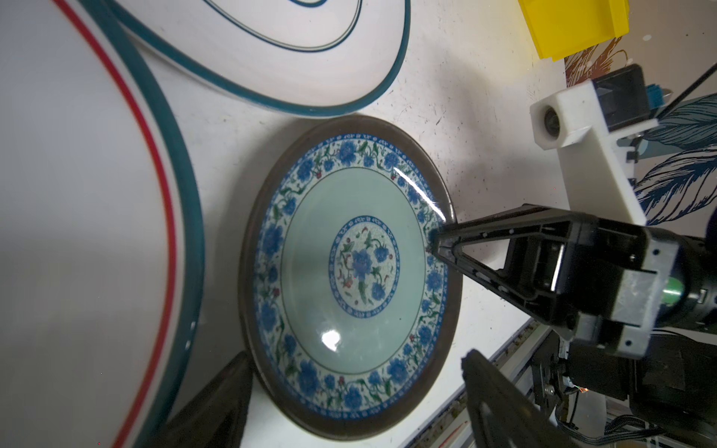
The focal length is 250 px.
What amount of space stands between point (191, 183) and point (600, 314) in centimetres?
19.8

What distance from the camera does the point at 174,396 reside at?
85 mm

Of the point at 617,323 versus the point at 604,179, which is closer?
the point at 617,323

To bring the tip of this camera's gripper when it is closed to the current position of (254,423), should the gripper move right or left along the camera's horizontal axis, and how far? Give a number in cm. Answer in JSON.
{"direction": "left", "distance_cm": 4.3}

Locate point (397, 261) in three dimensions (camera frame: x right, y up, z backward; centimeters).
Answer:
(2.6, -2.5, -16.1)

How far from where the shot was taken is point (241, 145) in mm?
107

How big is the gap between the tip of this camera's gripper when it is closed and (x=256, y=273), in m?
0.049

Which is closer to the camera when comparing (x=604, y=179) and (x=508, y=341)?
(x=604, y=179)

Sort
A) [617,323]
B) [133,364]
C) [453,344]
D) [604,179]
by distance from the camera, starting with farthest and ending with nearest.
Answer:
[453,344] → [604,179] → [617,323] → [133,364]

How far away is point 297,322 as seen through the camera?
0.377 feet

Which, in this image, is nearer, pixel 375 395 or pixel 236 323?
pixel 236 323

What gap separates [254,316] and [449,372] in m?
0.170

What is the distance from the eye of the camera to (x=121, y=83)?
0.222 ft

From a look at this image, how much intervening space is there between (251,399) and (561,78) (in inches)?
27.05

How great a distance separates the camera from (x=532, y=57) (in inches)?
15.23

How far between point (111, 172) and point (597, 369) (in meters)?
0.483

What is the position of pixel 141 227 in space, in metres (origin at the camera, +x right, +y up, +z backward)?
(-0.072, -0.003, -0.084)

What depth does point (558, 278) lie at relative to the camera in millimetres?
146

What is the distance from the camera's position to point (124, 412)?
0.080 metres

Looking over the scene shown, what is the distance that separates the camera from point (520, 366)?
0.284 metres

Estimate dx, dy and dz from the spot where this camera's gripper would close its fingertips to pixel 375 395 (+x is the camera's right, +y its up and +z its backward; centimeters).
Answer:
(1.0, -3.7, -3.8)

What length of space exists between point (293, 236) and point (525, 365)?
324 millimetres

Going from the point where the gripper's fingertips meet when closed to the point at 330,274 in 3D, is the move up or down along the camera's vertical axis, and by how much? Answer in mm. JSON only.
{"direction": "up", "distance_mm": 24}

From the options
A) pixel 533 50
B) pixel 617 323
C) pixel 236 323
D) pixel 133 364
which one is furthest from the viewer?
pixel 533 50

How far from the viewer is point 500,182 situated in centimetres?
27.7

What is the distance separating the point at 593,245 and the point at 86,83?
0.235 meters

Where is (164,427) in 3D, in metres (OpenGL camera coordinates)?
(-0.048, -0.048, -0.062)
